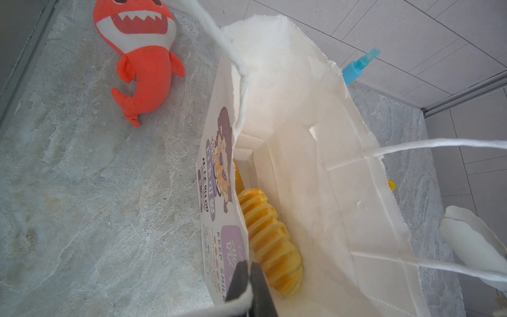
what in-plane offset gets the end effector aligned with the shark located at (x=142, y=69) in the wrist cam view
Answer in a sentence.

To center the shark located at (x=142, y=69) on the tool axis, the gripper moves 171 millimeters to the left and 93 millimeters up.

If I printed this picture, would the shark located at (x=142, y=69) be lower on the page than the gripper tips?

No.

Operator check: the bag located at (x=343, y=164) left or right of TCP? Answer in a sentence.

Relative to the end effector, the bag located at (x=343, y=164) falls on the right.

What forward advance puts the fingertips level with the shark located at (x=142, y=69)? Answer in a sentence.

The shark located at (x=142, y=69) lies ahead of the gripper tips, along the gripper axis, by 284 millimeters.

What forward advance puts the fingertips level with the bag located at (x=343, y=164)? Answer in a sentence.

To be level with the bag located at (x=343, y=164), the gripper must still advance 97 millimeters.

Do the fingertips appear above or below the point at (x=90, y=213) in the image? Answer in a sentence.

The fingertips appear below the point at (x=90, y=213) in the image.

